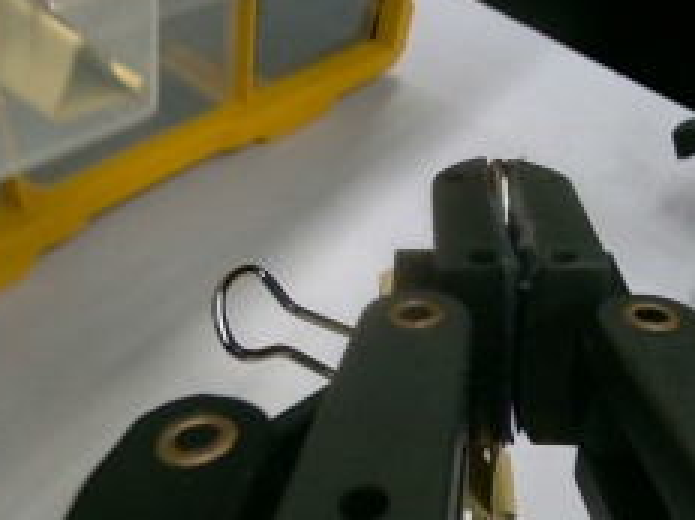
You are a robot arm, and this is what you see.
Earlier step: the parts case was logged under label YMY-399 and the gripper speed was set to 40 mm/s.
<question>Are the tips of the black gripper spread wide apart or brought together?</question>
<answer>The tips are brought together, with only a thin gap between them.</answer>
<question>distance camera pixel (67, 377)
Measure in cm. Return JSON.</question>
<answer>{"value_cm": 26}</answer>
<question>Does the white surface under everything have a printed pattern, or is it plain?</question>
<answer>The white surface looks plain, with only soft shadows on it.</answer>
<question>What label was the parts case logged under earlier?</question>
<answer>Label YMY-399</answer>
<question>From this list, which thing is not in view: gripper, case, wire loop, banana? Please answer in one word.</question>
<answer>Banana</answer>
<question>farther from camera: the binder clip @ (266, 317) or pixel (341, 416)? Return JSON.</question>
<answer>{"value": "binder clip @ (266, 317)"}</answer>
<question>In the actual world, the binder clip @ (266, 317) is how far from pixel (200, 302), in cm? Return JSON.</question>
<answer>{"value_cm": 3}</answer>
